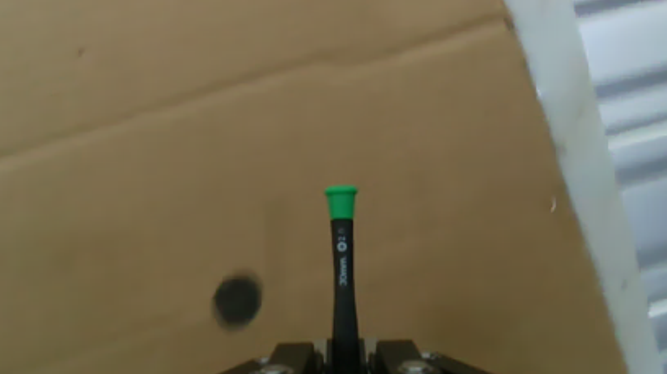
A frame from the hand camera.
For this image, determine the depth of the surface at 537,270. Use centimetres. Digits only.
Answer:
34.3
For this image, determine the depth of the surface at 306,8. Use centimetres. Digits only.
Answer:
33.3
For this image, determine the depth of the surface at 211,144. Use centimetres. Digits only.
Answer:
33.1
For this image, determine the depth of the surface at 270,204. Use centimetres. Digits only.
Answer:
33.3
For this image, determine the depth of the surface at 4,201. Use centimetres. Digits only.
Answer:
32.6
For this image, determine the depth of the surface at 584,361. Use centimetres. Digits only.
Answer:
34.5
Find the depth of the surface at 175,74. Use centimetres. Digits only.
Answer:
33.0
